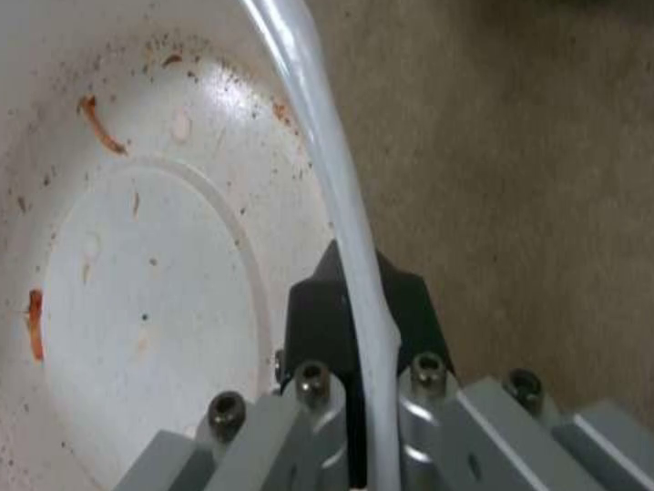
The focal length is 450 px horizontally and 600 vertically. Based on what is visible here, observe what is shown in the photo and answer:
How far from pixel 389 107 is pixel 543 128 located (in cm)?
22.7

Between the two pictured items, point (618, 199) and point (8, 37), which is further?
point (618, 199)

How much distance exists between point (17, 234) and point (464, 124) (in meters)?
0.609

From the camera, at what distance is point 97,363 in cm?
20.5

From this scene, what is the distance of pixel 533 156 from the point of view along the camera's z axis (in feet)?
2.119

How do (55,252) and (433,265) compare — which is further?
(433,265)

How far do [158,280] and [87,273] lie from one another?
0.036 meters

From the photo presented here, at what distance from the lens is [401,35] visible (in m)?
0.708

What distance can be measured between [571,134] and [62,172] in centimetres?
63.3

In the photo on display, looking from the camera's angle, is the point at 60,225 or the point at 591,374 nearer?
the point at 60,225

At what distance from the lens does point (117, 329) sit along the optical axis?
202 millimetres

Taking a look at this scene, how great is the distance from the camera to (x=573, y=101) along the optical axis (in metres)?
0.622

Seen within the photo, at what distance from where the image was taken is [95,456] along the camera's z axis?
205 mm

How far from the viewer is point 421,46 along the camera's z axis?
2.290 feet

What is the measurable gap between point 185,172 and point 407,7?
0.598 m

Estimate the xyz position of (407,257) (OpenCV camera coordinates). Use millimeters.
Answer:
(130, 14, 731)

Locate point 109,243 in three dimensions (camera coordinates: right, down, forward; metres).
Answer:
(-0.100, -0.001, 0.201)

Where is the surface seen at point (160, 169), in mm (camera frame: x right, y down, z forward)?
(-75, -25, 197)

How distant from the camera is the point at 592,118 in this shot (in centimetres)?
61.4

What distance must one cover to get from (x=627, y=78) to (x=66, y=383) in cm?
68.2

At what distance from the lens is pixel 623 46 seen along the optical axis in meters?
0.593
